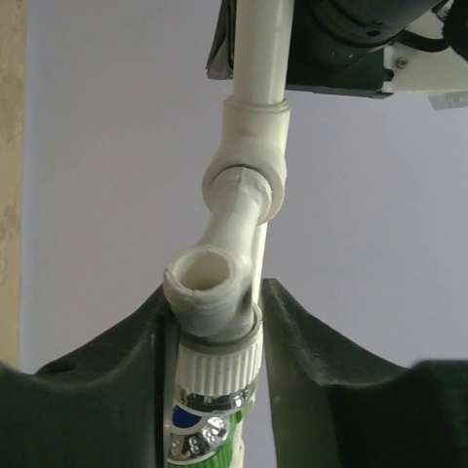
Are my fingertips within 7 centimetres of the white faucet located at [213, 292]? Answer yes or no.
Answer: Yes.
